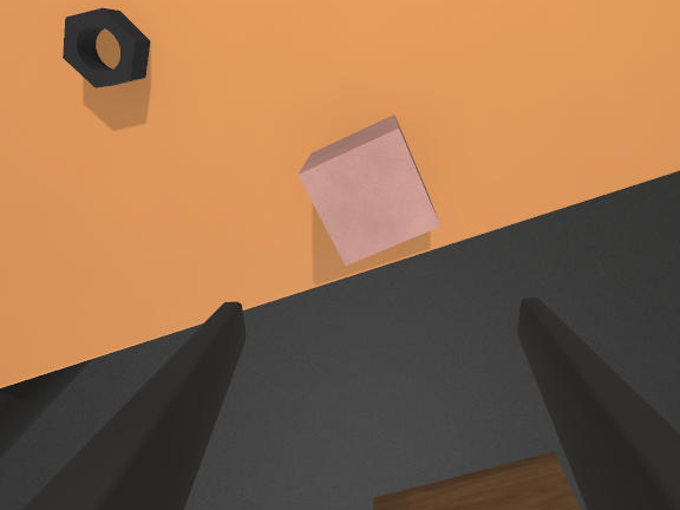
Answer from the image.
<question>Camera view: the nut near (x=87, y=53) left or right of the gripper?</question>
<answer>Left.</answer>
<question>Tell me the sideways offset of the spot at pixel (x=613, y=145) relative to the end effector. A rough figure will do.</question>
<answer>5in to the right.</answer>
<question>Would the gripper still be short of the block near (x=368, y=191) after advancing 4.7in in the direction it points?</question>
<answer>Nope.</answer>
